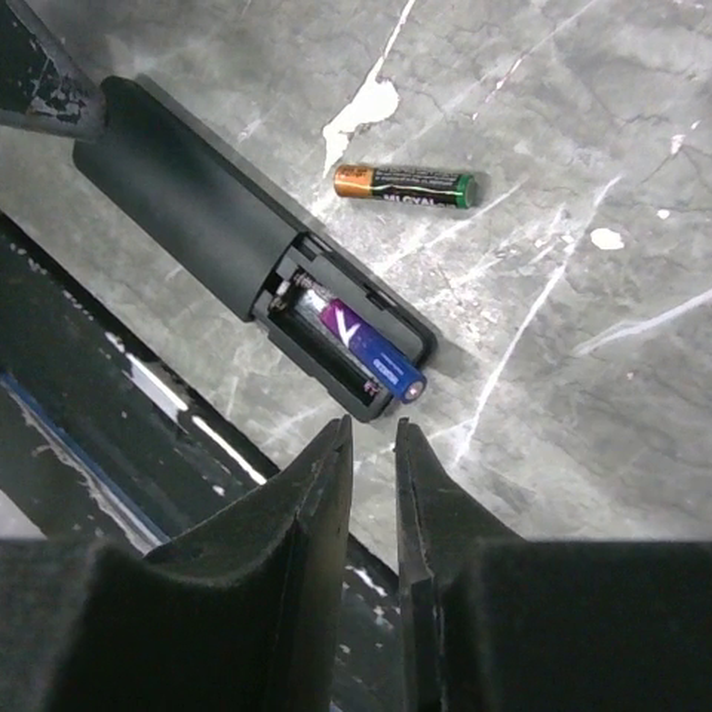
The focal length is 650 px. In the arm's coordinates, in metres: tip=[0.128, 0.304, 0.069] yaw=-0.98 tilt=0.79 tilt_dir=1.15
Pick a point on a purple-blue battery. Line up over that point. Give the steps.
Purple-blue battery: pixel (378, 355)
Spot straight below the gripper: (468, 376)
Gap right in the image ≈ -0.022 m
Gap up in the image ≈ 0.008 m
Image right, in the arm's axes = (cos(yaw), sin(yaw)) = (cos(-0.98), sin(-0.98)) = (0.557, -0.830)
Image up, in the arm's axes = (-sin(yaw), cos(yaw)) = (0.830, 0.557)
Move = gap right · image right + gap up · image up = -0.022 · (0.557, -0.830) + 0.008 · (0.830, 0.557) = (-0.006, 0.023) m
Goal = tip + move = (0.128, 0.304) + (-0.006, 0.023) = (0.122, 0.327) m
Length of the move = √((-0.006)² + 0.023²) = 0.024 m
Lined up already (within 0.02 m)? 0.024 ≥ 0.02, so no
